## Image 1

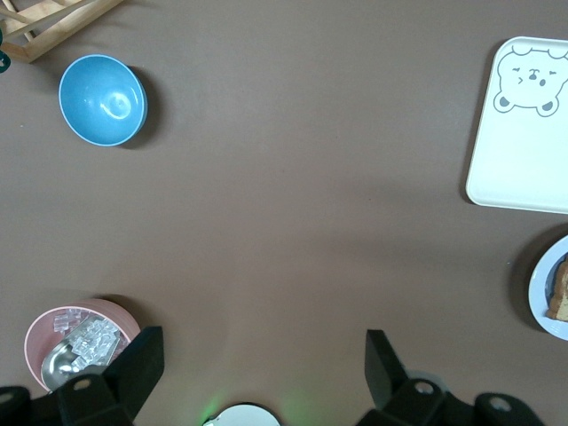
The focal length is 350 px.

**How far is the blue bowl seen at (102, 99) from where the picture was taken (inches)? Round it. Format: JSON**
{"value_in": 22}

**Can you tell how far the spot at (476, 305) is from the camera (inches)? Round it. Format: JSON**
{"value_in": 25}

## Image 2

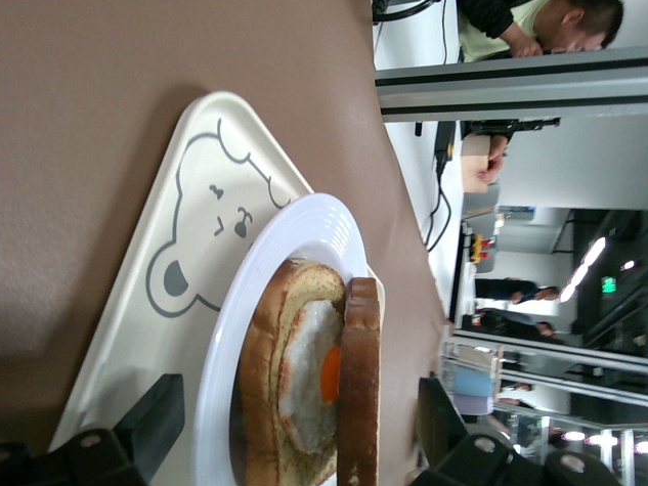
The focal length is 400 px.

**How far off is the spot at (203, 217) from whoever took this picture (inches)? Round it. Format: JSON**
{"value_in": 8}

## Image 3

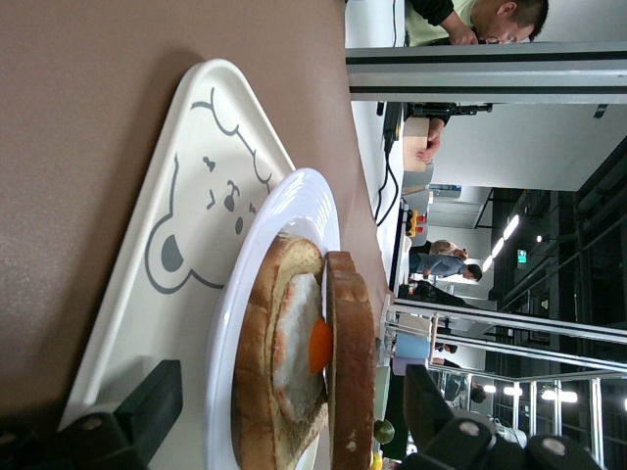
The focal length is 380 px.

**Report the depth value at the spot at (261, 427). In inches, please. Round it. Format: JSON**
{"value_in": 8}

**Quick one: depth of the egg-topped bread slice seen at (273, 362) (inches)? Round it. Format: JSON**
{"value_in": 8}

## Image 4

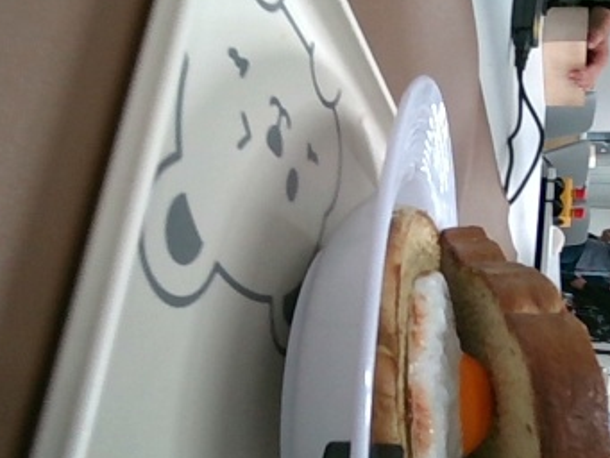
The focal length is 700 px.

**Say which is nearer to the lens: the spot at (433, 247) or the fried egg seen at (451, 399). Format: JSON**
{"value": "fried egg seen at (451, 399)"}

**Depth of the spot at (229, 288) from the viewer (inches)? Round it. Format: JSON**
{"value_in": 7}

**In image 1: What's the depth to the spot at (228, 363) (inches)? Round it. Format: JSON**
{"value_in": 27}

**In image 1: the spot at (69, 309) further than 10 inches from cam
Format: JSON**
{"value": true}

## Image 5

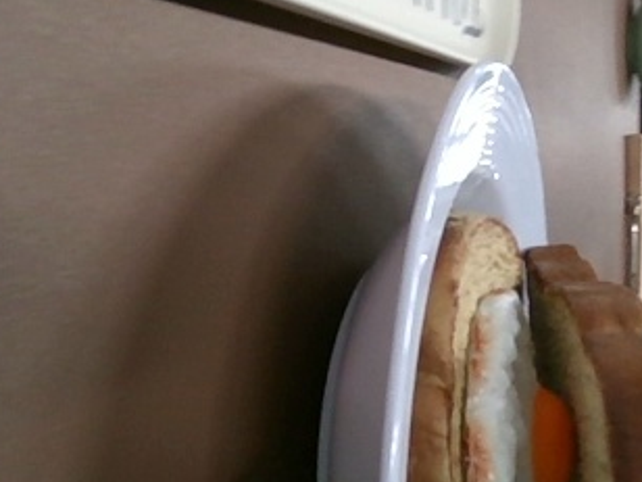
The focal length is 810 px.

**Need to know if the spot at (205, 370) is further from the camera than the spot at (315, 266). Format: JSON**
{"value": false}

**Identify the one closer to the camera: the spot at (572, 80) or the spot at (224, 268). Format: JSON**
{"value": "spot at (224, 268)"}

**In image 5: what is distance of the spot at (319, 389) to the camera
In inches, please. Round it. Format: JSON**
{"value_in": 8}

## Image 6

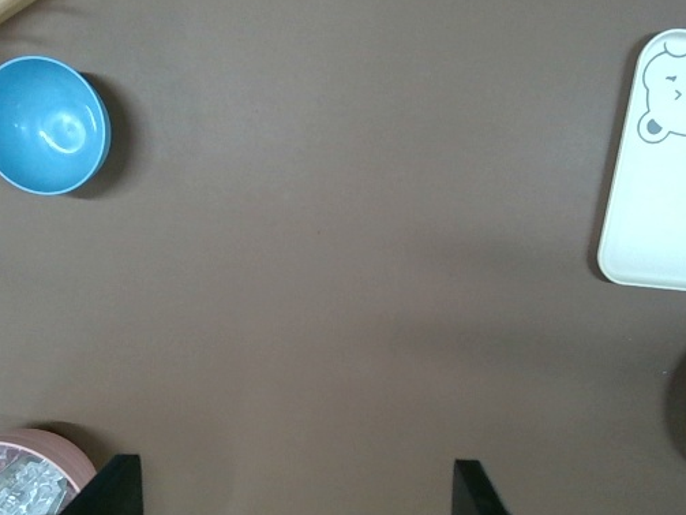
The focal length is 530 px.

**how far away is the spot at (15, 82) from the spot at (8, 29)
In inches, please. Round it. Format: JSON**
{"value_in": 3}

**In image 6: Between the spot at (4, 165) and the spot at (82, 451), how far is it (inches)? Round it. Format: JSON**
{"value_in": 14}

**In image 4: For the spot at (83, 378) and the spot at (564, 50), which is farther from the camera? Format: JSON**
{"value": "spot at (564, 50)"}

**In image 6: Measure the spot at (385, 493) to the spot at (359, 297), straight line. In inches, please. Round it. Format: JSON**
{"value_in": 10}

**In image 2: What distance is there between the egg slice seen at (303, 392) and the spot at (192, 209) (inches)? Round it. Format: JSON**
{"value_in": 4}

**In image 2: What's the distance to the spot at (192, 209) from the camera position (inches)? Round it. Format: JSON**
{"value_in": 8}

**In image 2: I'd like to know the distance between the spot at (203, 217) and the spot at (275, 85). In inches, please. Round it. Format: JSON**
{"value_in": 4}

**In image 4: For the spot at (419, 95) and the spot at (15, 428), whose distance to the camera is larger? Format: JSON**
{"value": "spot at (419, 95)"}

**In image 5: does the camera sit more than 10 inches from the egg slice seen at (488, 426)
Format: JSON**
{"value": false}

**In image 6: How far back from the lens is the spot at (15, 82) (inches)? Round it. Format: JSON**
{"value_in": 21}

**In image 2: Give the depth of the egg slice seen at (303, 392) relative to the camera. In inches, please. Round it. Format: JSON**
{"value_in": 8}

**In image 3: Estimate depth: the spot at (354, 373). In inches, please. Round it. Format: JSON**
{"value_in": 7}

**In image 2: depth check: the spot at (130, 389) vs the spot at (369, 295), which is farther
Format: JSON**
{"value": "spot at (369, 295)"}

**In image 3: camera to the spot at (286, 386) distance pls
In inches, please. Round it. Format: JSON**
{"value_in": 8}

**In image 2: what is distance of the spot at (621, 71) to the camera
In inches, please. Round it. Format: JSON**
{"value_in": 12}

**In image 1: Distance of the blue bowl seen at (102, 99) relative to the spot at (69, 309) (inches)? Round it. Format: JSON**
{"value_in": 15}

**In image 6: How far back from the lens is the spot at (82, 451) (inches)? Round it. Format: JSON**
{"value_in": 25}

